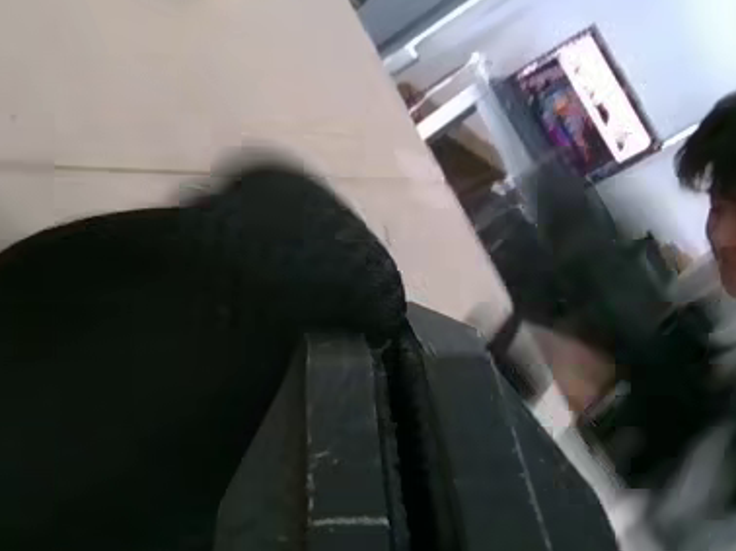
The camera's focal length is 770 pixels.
**If I'm looking through this camera, how far away is the spot at (559, 516)? A rough figure will do.**
0.06 metres.

**Between the spot at (577, 479) and the spot at (727, 228), which is nearer the lens?**
The spot at (577, 479).

**The spot at (604, 150) and the spot at (516, 483): which of them is farther from the lens?**
The spot at (604, 150).

**How far do you reckon the spot at (302, 404) is from the spot at (106, 110)? A rough figure will do.**
0.23 metres.

**please estimate depth for the spot at (302, 404)
A rough figure will do.**
0.07 metres.

**Distance of the spot at (106, 110) from the lens? A rough figure will do.**
0.27 metres.

**Please estimate how far the spot at (727, 228) lies from the spot at (604, 150). A rough figure will do.**
0.53 metres.

